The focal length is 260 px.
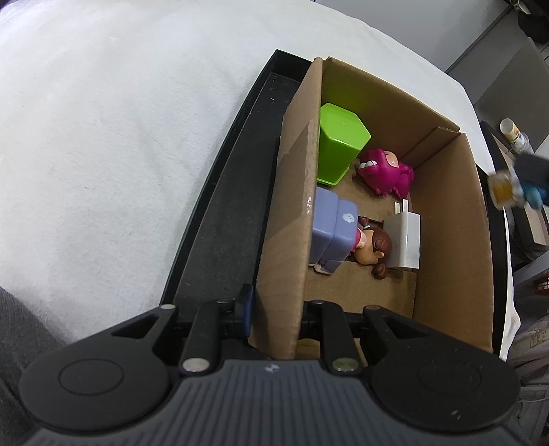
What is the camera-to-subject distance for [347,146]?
17.2cm

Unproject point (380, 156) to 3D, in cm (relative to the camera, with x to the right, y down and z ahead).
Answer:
(9.6, -6.4, 20.4)

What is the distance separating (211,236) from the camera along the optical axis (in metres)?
0.19

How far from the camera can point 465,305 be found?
143 mm

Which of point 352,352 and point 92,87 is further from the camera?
point 92,87

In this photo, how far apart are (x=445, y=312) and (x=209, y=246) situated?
19.2 centimetres

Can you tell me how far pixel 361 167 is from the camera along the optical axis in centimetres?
21.4

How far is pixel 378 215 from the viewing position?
8.75 inches

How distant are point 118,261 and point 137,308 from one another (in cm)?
3.8

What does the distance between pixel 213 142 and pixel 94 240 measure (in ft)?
0.44

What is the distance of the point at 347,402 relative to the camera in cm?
4.6

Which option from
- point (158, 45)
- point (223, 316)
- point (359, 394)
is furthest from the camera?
point (158, 45)

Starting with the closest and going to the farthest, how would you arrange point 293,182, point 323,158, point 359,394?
point 359,394 < point 293,182 < point 323,158

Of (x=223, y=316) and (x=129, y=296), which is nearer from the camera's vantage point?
(x=223, y=316)

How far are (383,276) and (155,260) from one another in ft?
0.58

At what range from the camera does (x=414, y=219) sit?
0.620 feet

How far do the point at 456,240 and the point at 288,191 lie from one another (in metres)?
0.15

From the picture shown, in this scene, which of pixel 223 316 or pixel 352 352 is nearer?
pixel 352 352

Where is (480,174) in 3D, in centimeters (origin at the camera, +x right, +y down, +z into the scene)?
(32.5, -8.7, 29.2)

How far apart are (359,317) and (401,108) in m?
0.17

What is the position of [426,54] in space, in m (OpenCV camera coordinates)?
(0.959, -1.082, 1.079)

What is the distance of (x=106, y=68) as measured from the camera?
21.9cm

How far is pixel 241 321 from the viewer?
9.8 cm
